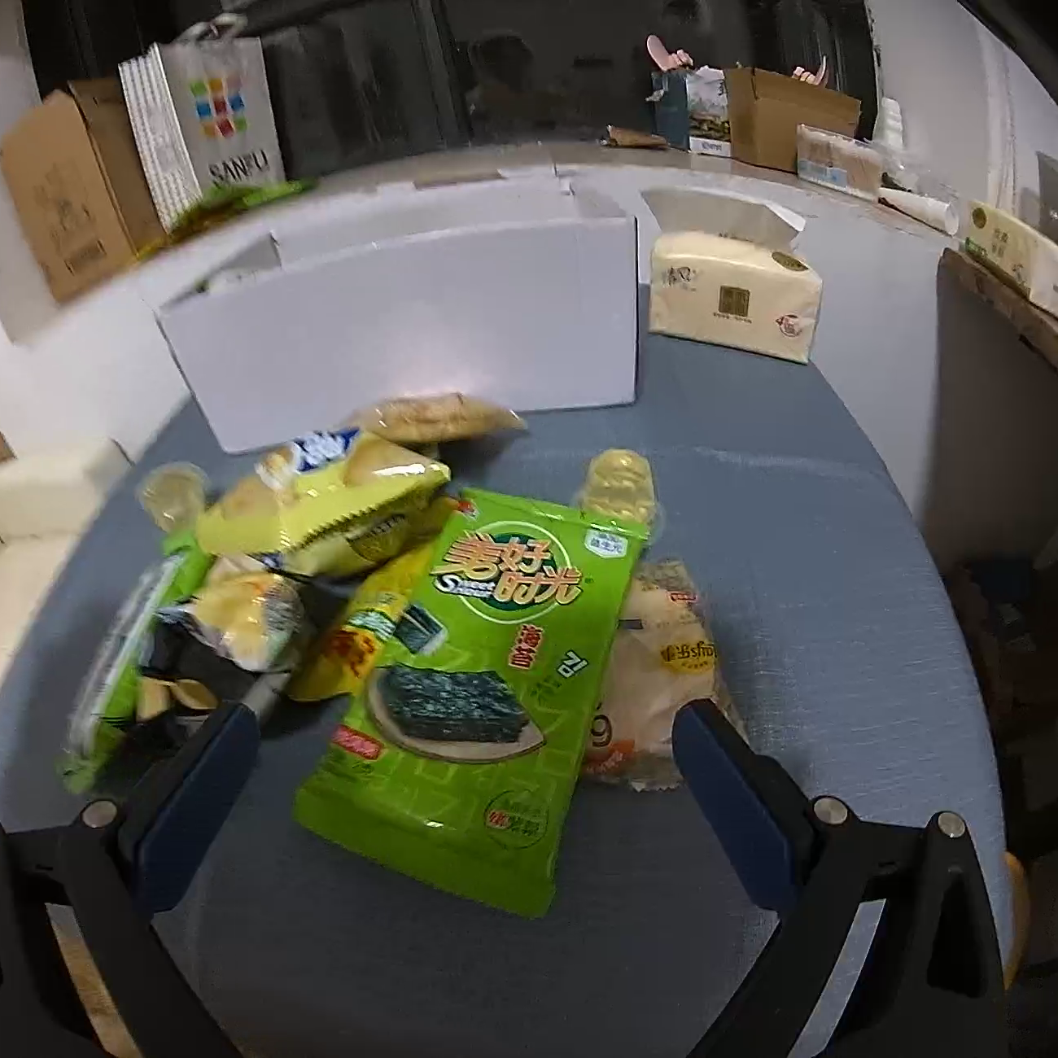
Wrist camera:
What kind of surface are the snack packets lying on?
A blue-grey tabletop
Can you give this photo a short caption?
Robot gripper over assorted packaged snacks
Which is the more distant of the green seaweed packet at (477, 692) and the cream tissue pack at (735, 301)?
cream tissue pack
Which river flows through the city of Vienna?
The Danube flows through Vienna.
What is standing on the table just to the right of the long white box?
A cream pack of tissues
